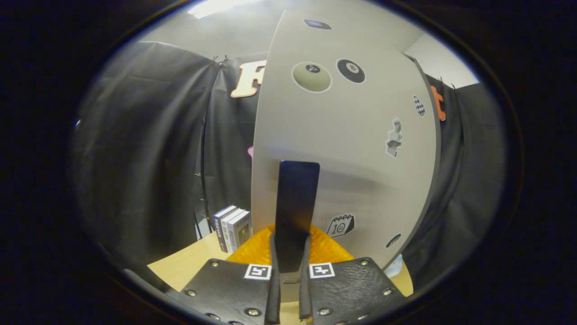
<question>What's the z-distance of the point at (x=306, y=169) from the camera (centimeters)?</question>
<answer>10.7 centimeters</answer>
